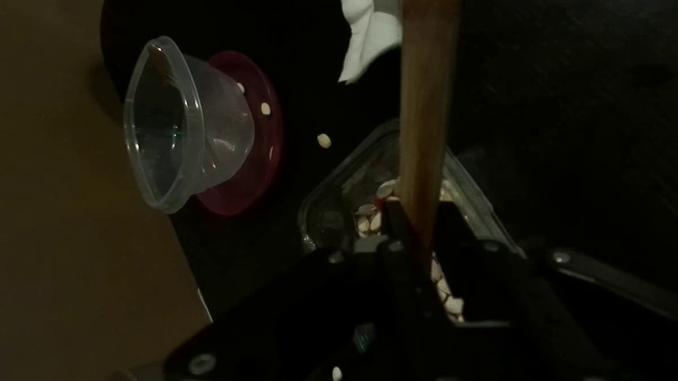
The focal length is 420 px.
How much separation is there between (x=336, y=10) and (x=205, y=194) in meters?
0.269

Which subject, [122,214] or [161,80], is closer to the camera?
[161,80]

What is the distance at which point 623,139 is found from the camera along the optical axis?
0.244 meters

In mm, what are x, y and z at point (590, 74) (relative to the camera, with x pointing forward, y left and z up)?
(255, -153, 71)

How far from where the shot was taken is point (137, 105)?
1.618 feet

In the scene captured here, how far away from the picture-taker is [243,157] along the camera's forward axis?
46.8 centimetres

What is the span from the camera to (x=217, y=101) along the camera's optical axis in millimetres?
416

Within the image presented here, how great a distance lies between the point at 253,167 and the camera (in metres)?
0.472

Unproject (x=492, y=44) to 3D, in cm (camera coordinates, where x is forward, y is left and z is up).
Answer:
(29.4, -10.7, 10.3)

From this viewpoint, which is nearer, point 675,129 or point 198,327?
point 675,129

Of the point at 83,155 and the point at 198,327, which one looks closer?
the point at 198,327

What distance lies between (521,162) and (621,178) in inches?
2.26

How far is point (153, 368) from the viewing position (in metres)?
0.313

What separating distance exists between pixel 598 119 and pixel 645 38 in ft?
0.161

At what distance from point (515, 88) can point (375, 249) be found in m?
0.207

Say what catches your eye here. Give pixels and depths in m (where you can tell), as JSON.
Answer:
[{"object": "clear plastic tub", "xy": [337, 179]}, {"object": "wooden spoon", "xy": [425, 111], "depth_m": 0.131}]

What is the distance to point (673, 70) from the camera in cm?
22.8

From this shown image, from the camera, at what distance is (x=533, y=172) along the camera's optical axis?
0.912ft
